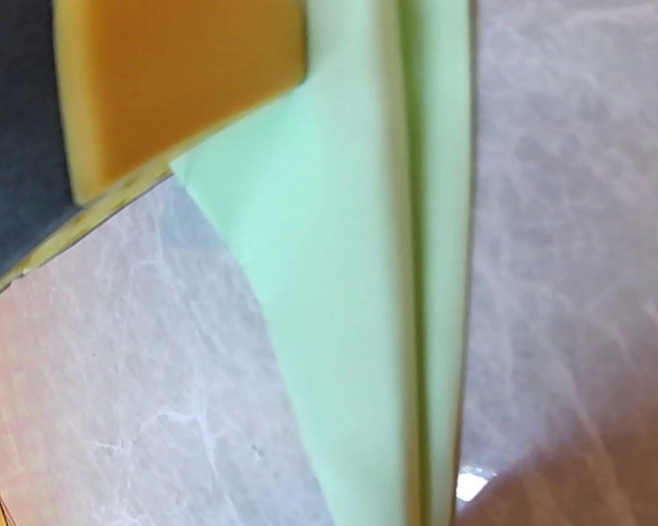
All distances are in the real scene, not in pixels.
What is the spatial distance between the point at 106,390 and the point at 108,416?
0.010 metres

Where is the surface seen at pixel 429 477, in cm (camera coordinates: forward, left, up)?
(7.4, -1.5, -3.1)

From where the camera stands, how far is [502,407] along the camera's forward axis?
6.3cm

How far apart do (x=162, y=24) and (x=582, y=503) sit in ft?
0.253

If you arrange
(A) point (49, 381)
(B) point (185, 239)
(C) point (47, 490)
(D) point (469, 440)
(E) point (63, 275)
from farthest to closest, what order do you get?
1. (C) point (47, 490)
2. (A) point (49, 381)
3. (E) point (63, 275)
4. (B) point (185, 239)
5. (D) point (469, 440)

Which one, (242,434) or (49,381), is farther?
(49,381)

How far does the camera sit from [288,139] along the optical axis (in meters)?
0.085

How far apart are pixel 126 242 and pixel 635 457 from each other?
12.8 centimetres

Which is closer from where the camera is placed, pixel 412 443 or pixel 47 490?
pixel 412 443

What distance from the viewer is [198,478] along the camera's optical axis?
12.7 centimetres

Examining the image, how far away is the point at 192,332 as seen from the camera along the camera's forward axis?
11.9cm

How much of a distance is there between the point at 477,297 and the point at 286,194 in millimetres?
37

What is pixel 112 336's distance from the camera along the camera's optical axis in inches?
6.04

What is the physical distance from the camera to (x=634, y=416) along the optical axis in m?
0.051

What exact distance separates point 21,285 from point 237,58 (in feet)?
0.739

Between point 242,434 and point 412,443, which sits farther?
point 242,434

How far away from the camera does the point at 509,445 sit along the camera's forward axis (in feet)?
0.206

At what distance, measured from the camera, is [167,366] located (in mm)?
130

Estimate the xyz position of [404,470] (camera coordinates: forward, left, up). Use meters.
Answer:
(0.076, -0.011, -0.030)

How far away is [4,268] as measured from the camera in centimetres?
5.7

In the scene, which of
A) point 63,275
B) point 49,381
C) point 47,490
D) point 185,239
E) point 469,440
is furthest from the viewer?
point 47,490

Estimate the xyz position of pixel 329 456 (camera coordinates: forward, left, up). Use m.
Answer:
(0.088, 0.000, -0.033)

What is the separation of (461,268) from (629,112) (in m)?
0.029
